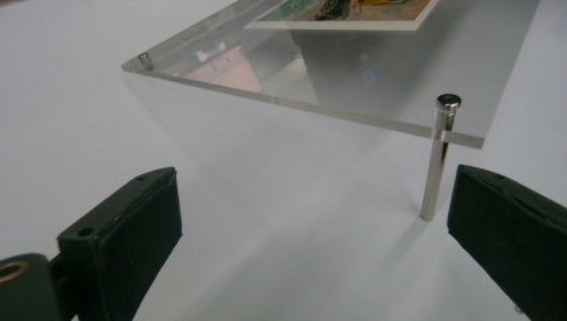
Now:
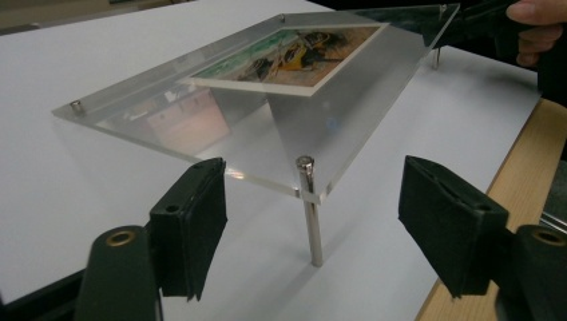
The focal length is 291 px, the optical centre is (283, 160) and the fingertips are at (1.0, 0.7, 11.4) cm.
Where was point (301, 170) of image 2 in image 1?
[441, 110]
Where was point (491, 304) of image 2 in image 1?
out of view
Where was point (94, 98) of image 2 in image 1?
[160, 48]
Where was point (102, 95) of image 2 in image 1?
[167, 44]
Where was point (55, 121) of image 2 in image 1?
[125, 76]
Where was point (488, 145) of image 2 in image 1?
out of view
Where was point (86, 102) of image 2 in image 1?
[152, 53]
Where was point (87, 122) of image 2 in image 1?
[158, 74]
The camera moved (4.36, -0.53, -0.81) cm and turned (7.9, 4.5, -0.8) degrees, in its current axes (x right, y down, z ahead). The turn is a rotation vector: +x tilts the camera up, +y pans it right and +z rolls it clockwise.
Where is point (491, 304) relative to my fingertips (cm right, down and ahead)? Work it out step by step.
In image 1: out of view, so can't triangulate
Depth by eye ≈ 14.4 cm
Right of the camera = (x - centre x) * depth / focal length = (491 - 283) * 14.4 / 291 = 10.3 cm
Down from the camera = (y - centre y) * depth / focal length = (304 - 160) * 14.4 / 291 = 7.1 cm
From the fingertips = (right, down, depth) - fingertips = (10.3, 7.1, 14.4) - (1.0, 0.7, 11.4) = (9.3, 6.4, 3.0) cm
Would the fingertips close on that exact spot? no
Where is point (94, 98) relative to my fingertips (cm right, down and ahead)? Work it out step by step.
In image 1: (160, 48)
Lens distortion: small
Corrected for the turn = (160, 48) rotated by (-7.9, -4.5, 0.8) degrees = (139, 87)
Parallax in x = 139 - 94 = 45 px
Pixels from centre = 139 - 283 = -144 px
Depth = (focal length * move right - pixels from centre * move ahead) / parallax = (291 * 4.36 - (-144) * (-0.81)) / 45 = (1268.76 - 116.64) / 45 = 1152.12 / 45 = 25.6 cm
Right of the camera ≈ -16.8 cm
Down from the camera ≈ -5.6 cm
From the fingertips = (right, down, depth) - fingertips = (-16.8, -5.6, 25.6) - (1.0, 0.7, 11.4) = (-17.8, -6.3, 14.2) cm
Would the fingertips close on that exact spot? no
